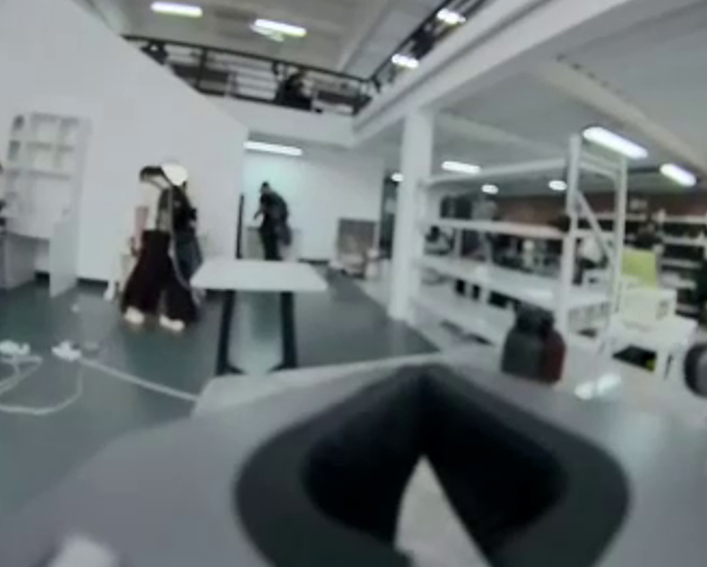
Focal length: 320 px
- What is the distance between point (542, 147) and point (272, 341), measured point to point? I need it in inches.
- roughly 171.8 inches
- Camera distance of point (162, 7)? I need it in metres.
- Point (162, 7) sits about 5.383 metres away.
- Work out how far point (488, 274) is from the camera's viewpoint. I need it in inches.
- I'd say 95.5 inches.
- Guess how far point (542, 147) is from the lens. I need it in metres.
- Roughly 3.949 metres from the viewpoint.
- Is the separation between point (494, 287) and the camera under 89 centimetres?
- no
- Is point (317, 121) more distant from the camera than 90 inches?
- yes
